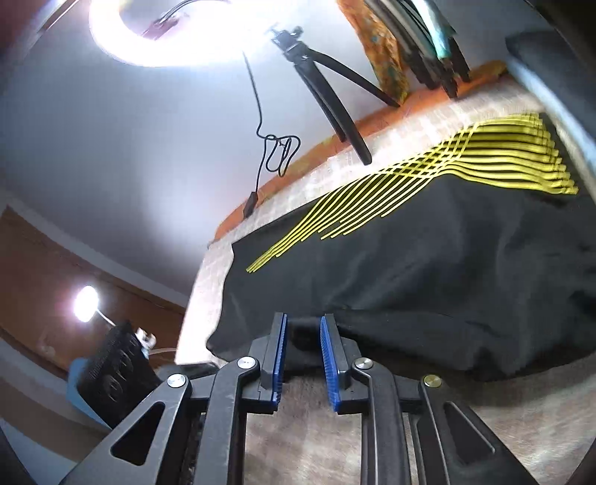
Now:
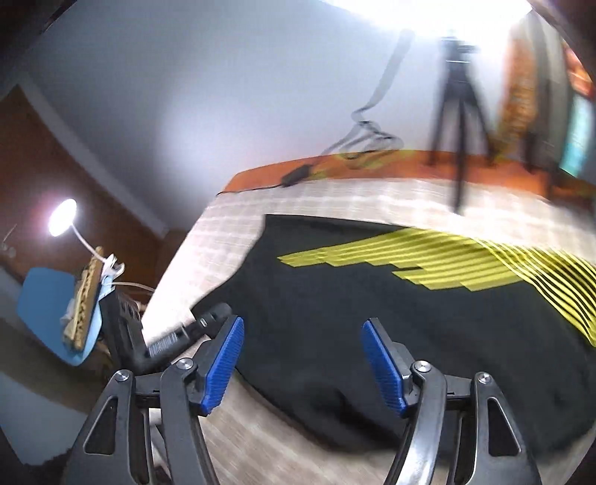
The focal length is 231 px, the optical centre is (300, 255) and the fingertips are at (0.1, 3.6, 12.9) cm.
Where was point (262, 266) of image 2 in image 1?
[237, 283]
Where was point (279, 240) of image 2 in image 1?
[244, 258]
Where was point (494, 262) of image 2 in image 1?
[400, 180]
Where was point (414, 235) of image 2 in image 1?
[330, 199]
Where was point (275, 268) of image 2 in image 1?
[245, 279]
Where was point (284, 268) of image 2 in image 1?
[250, 276]
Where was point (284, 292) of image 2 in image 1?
[254, 294]
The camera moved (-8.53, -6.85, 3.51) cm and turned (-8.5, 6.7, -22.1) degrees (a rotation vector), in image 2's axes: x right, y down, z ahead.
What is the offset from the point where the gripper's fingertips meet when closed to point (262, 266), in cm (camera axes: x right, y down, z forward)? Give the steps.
In image 1: (237, 283)
Lens distortion: small
Corrected for the turn = (237, 283) rotated by (8.5, -6.7, 22.1) degrees = (208, 218)
Parallax in x = 208 - 262 = -54 px
Pixels from centre = 208 - 300 = -92 px
Depth = (focal length * move right - pixels from centre * move ahead) / parallax = (231 * (-8.53) - (-92) * 3.51) / (-54) = (-1970.43 - (-322.92)) / (-54) = -1647.51 / (-54) = 30.5 cm
Right of the camera = (x - centre x) * depth / focal length = (262 - 300) * 30.5 / 231 = -5.0 cm
Down from the camera = (y - centre y) * depth / focal length = (266 - 255) * 30.5 / 231 = 1.5 cm
From the fingertips = (right, down, depth) - fingertips = (-5.0, 1.5, 30.5) - (0.1, 3.6, 12.9) = (-5.1, -2.1, 17.6) cm
Between the fingers? no
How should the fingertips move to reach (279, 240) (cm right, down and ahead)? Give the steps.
In image 1: (244, 258)
Lens distortion: small
Corrected for the turn = (244, 258) rotated by (8.5, -6.7, 22.1) degrees = (224, 196)
Parallax in x = 224 - 279 = -55 px
Pixels from centre = 224 - 300 = -76 px
Depth = (focal length * move right - pixels from centre * move ahead) / parallax = (231 * (-8.53) - (-76) * 3.51) / (-55) = (-1970.43 - (-266.76)) / (-55) = -1703.67 / (-55) = 31.0 cm
Right of the camera = (x - centre x) * depth / focal length = (279 - 300) * 31.0 / 231 = -2.8 cm
Down from the camera = (y - centre y) * depth / focal length = (240 - 255) * 31.0 / 231 = -2.0 cm
From the fingertips = (right, down, depth) - fingertips = (-2.8, -2.0, 31.0) - (0.1, 3.6, 12.9) = (-2.9, -5.6, 18.1) cm
Between the fingers? no
